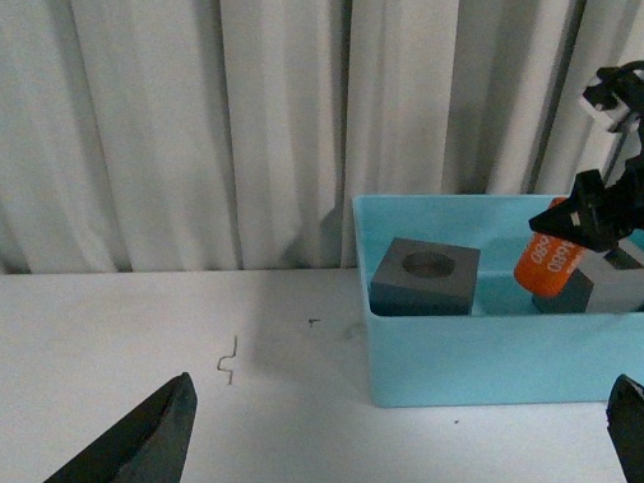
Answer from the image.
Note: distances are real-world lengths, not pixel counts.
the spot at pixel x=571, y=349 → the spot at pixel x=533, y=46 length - 30.5 centimeters
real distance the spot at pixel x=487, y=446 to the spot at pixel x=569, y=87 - 38.1 centimeters
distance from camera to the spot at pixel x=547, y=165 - 58.0 centimeters
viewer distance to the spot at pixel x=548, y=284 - 42.4 centimeters
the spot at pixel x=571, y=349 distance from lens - 38.8 centimeters
